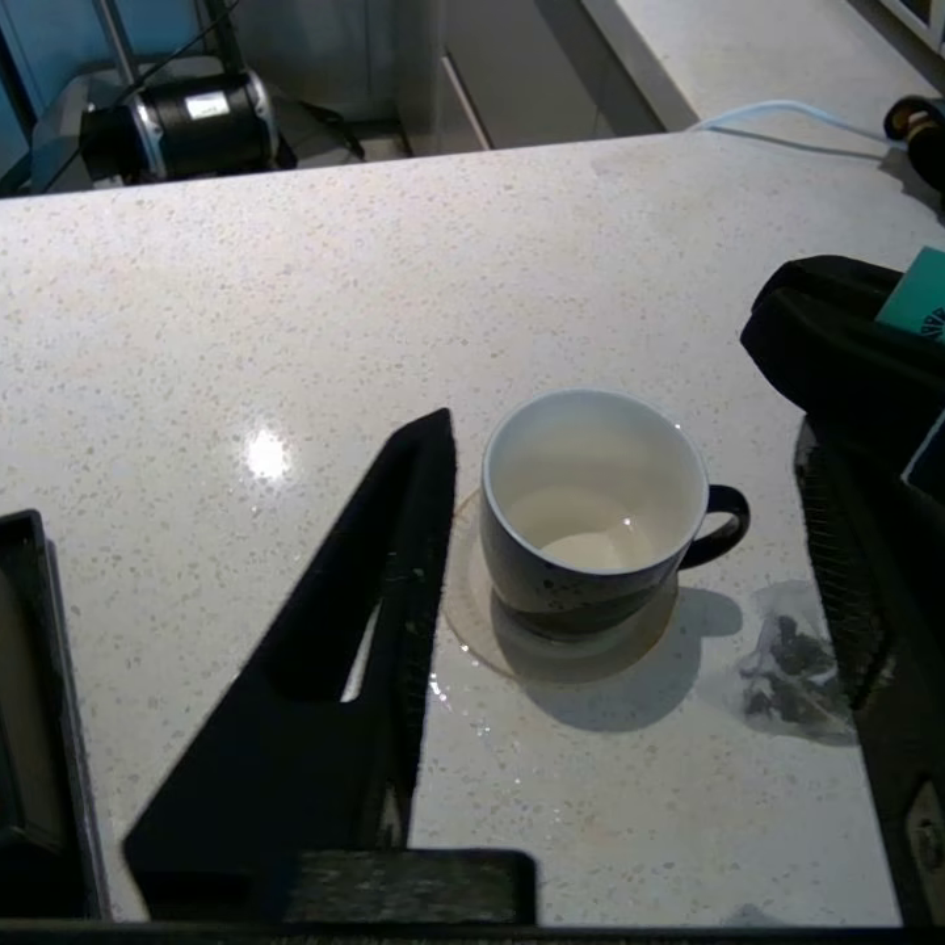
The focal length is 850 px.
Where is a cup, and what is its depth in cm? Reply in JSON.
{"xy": [603, 496], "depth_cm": 36.6}
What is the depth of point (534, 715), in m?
0.389
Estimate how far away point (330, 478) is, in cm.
44.1
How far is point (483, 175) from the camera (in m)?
0.592
